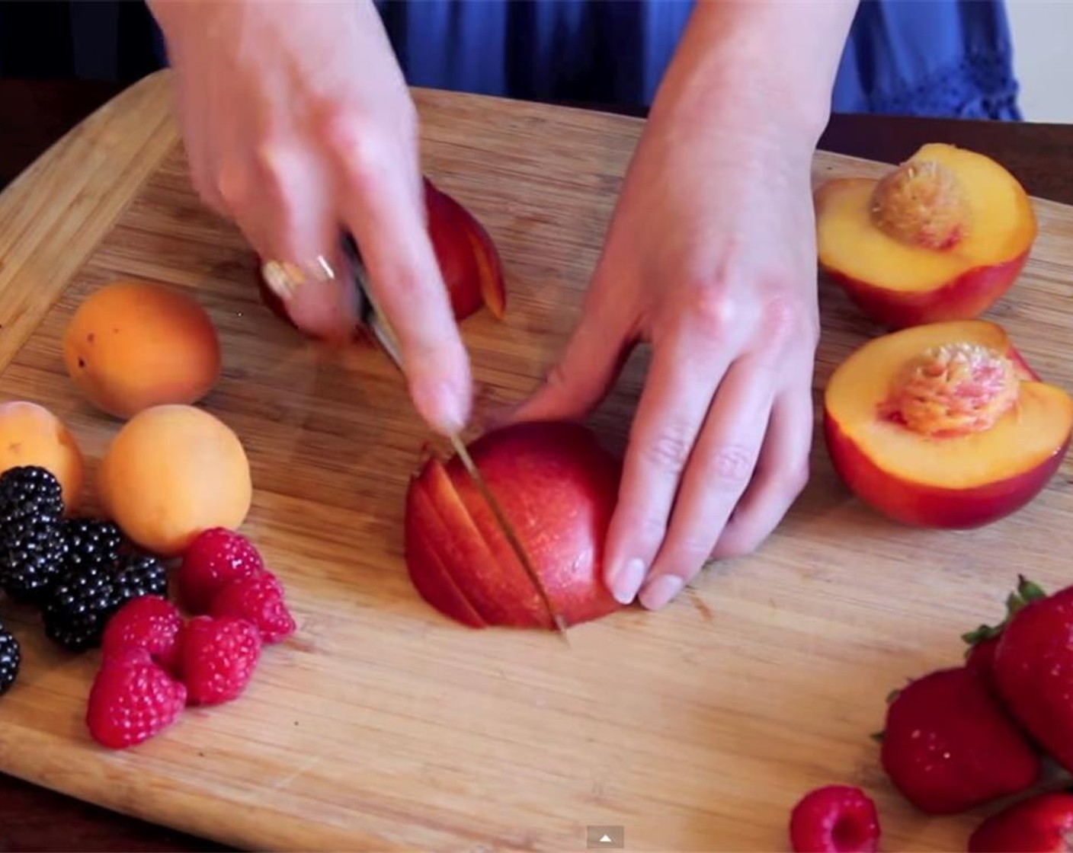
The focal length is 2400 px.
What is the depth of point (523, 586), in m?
0.655
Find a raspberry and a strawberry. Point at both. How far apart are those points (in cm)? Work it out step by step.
Raspberry: pixel (132, 700), depth ≈ 62.0 cm
Strawberry: pixel (954, 744), depth ≈ 60.8 cm
Difference across the image ≈ 21.0 cm
Depth difference = 62.0 - 60.8 = 1.2 cm
Distance = sqrt(difference across the image^2 + depth difference^2) = sqrt(21.0^2 + 1.2^2) = 21.0 cm
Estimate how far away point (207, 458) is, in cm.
66.5
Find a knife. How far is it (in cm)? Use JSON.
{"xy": [456, 441], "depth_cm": 65.4}
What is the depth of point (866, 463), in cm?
67.4
